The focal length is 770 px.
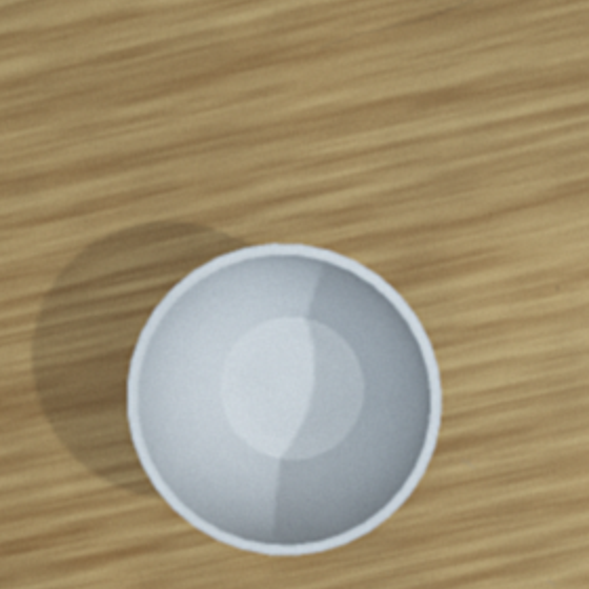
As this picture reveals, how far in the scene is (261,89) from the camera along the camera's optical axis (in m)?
0.283

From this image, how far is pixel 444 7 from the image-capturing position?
0.915ft

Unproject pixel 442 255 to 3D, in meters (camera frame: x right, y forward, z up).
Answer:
(0.054, 0.279, 0.013)

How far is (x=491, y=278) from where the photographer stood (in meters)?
0.278

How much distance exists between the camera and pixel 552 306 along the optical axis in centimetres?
27.6

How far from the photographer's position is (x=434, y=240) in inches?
10.99

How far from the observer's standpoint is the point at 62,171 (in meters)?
0.288

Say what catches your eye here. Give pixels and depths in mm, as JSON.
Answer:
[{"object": "bowl", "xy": [285, 398], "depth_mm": 279}]

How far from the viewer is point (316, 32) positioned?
282mm

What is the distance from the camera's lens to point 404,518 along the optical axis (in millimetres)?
280
